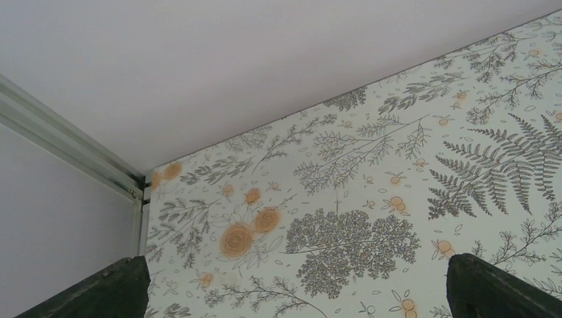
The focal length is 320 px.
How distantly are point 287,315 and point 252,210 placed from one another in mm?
121

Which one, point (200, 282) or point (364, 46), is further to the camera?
point (364, 46)

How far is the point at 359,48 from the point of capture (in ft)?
1.266

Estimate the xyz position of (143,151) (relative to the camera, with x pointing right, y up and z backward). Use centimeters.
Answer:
(-19.8, 1.1, -46.3)

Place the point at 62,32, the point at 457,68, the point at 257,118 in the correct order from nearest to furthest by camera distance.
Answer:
the point at 62,32 < the point at 457,68 < the point at 257,118

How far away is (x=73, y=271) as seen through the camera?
14.40 inches

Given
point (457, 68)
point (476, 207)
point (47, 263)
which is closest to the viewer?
point (476, 207)

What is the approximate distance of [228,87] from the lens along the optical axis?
0.402 meters

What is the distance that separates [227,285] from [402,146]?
0.782ft

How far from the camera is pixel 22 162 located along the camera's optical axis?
35.4 cm

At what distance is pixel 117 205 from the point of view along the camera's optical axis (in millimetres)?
461

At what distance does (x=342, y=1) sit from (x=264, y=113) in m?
0.173

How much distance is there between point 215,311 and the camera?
322mm

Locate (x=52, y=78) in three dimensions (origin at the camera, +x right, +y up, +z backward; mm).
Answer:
(-251, 89, -354)

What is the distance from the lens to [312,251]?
0.319 metres

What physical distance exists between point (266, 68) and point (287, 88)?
0.042 metres

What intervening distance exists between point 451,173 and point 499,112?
8.9 cm

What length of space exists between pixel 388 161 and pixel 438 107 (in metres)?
0.089

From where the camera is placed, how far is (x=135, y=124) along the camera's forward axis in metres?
0.423

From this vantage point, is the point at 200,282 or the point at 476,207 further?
the point at 200,282

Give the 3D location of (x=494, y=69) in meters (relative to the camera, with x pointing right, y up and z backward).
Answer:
(0.246, 0.103, -0.356)

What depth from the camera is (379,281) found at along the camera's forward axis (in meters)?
0.282
